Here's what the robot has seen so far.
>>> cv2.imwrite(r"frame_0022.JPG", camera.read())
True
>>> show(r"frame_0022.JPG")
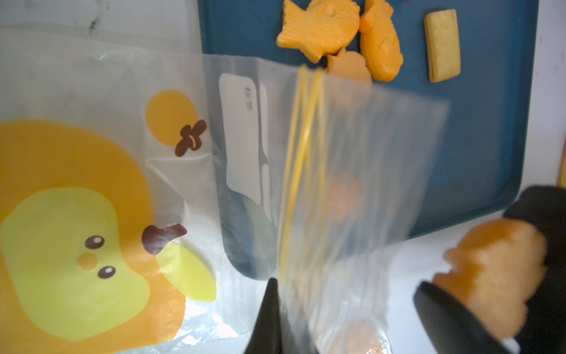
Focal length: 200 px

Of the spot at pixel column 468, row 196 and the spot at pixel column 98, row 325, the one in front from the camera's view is the spot at pixel column 98, row 325.
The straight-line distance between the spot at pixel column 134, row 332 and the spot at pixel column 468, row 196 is 0.34 metres.
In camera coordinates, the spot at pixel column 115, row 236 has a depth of 0.11 metres.
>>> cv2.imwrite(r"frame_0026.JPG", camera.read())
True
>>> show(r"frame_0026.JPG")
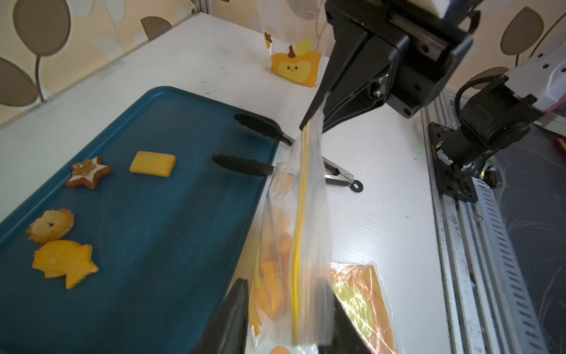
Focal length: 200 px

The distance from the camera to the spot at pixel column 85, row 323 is 0.20 metres.
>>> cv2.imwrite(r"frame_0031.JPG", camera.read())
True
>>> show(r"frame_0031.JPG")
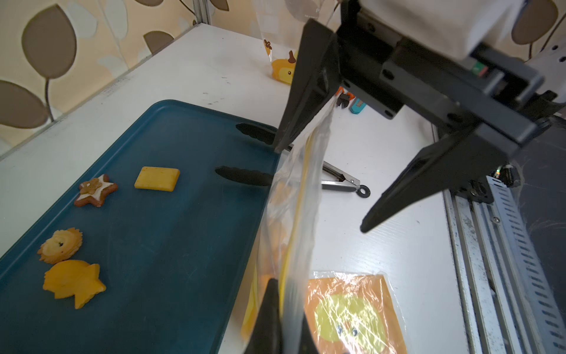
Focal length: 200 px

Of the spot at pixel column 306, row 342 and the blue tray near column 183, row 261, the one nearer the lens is the spot at pixel column 306, row 342.
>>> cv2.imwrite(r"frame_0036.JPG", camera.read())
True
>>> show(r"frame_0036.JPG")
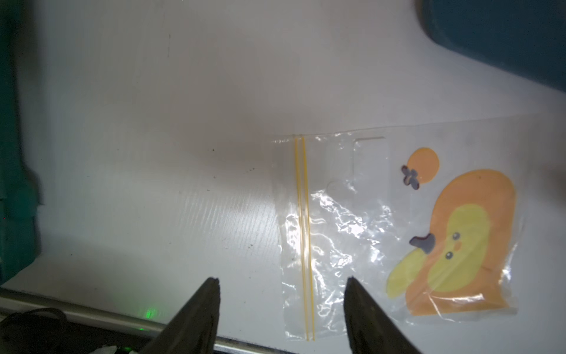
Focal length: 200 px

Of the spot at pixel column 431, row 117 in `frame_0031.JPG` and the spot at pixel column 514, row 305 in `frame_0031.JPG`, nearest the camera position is the spot at pixel column 431, row 117 in `frame_0031.JPG`.
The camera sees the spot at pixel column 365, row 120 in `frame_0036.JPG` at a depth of 0.16 metres.
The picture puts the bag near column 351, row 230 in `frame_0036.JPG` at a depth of 0.17 metres.
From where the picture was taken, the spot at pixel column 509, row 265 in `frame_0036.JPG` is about 0.19 metres away.
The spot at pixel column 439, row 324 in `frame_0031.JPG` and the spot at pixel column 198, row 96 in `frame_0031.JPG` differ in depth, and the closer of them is the spot at pixel column 439, row 324 in `frame_0031.JPG`.
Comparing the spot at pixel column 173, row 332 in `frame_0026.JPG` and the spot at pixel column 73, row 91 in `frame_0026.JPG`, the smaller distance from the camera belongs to the spot at pixel column 173, row 332 in `frame_0026.JPG`.
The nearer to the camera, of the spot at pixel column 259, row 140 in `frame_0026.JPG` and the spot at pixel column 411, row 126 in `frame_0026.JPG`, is the spot at pixel column 259, row 140 in `frame_0026.JPG`.
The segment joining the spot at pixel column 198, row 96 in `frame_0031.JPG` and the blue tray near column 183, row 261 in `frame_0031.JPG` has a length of 0.32 metres.
